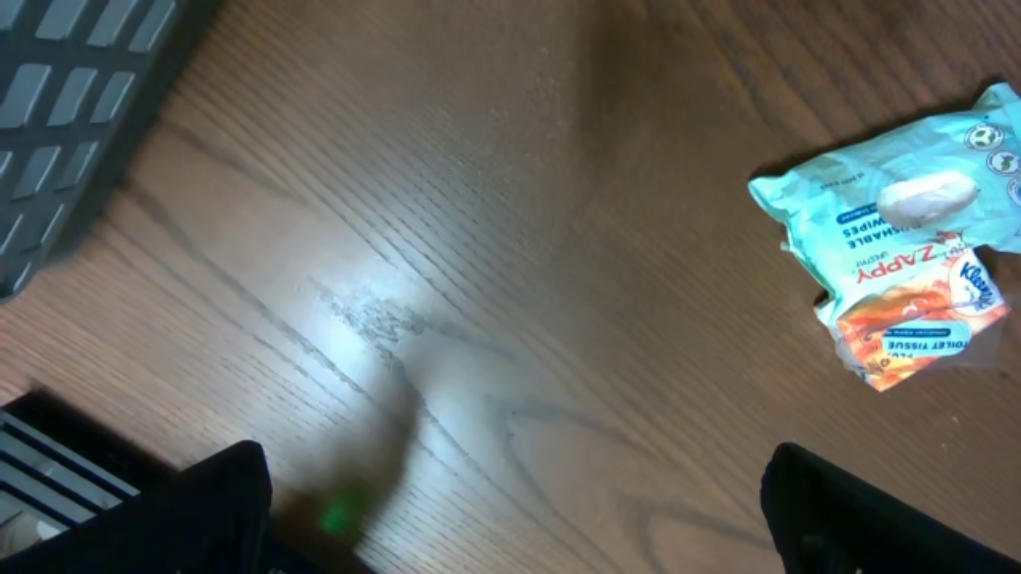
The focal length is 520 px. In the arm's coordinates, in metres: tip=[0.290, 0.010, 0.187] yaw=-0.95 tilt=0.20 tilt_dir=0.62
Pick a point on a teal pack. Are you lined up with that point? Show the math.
Teal pack: pixel (951, 152)
Spot straight below the gripper: (515, 258)
Error right in the picture ≈ 0.206 m
Error up in the picture ≈ 0.060 m
Picture right, in the arm's axes = (cos(yaw), sin(yaw)) = (cos(-0.95), sin(-0.95)) = (0.582, -0.813)
Picture up, in the arm's axes = (-sin(yaw), cos(yaw)) = (0.813, 0.582)
Move = error right · picture right + error up · picture up = 0.206 · (0.582, -0.813) + 0.060 · (0.813, 0.582) = (0.169, -0.133) m
Target = tip + move = (0.290, 0.010) + (0.169, -0.133) = (0.459, -0.123) m
Distance to move = √(0.169² + (-0.133)²) = 0.215 m
Lined up (within 0.02 m)? 0.215 ≥ 0.02, so no
